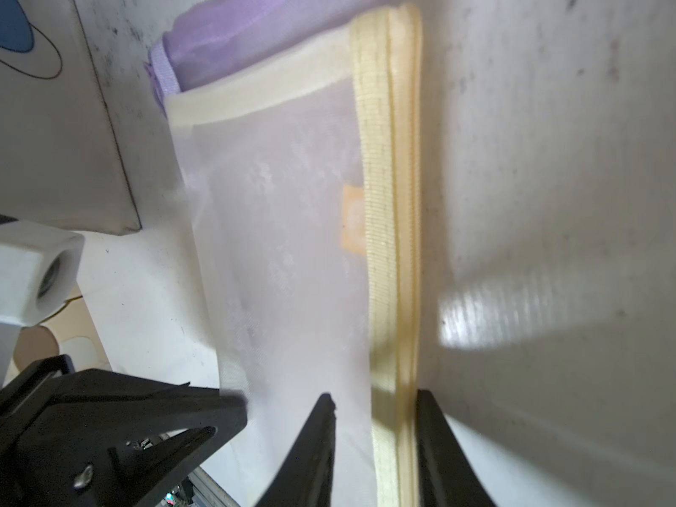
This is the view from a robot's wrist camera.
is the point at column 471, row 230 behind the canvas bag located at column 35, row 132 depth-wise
No.
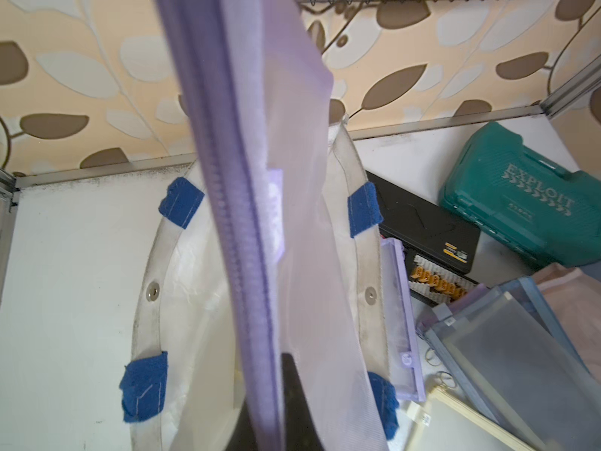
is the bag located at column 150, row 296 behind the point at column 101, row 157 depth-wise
No.
